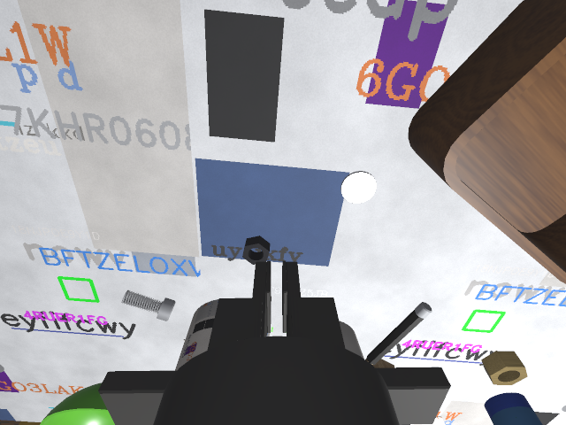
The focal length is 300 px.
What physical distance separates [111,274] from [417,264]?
260mm

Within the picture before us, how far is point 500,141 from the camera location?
0.19 meters

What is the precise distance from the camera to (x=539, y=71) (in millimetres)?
123

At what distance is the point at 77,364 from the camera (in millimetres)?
332

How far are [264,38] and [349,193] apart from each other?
0.11 meters

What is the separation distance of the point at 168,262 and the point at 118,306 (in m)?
0.08

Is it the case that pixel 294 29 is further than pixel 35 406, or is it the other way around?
pixel 35 406

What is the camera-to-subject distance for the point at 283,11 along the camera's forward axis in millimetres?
157

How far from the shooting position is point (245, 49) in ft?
0.55

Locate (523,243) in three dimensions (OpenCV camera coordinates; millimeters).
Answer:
(136, 18, 169)

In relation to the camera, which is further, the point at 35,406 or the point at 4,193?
the point at 35,406

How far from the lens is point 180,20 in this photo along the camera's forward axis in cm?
16.0

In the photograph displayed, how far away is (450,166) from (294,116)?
0.303ft

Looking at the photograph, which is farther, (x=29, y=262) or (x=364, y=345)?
(x=364, y=345)

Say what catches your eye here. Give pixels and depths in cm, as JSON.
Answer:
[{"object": "coin", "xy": [358, 187], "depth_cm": 20.8}, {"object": "bolt", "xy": [150, 305], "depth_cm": 26.0}, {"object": "pencil", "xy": [399, 332], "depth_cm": 27.9}, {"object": "nut", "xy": [255, 255], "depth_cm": 23.9}]

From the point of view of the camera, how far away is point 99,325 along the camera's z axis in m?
0.30

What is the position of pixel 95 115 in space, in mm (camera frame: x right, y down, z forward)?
(-117, -61, 187)

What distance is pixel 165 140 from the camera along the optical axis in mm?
195
